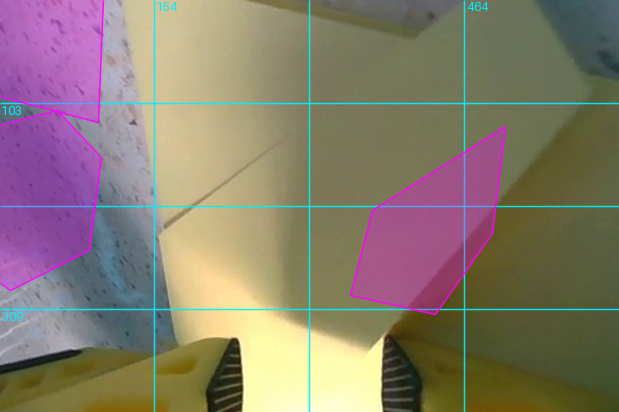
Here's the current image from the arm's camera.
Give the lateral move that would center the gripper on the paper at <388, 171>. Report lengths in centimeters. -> Right: 1.0 cm
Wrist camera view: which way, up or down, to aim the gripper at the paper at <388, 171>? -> Up
